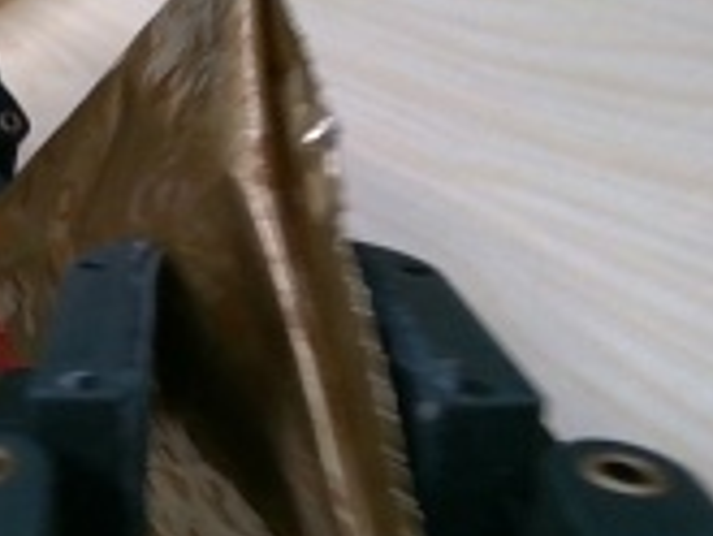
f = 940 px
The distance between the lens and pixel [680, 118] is 28.9 centimetres.
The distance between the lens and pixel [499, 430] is 7.9 centimetres.
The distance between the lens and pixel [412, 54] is 32.9 centimetres.
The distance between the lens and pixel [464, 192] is 28.0 centimetres.
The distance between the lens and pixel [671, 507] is 7.2 centimetres.
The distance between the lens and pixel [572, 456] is 7.7 centimetres.
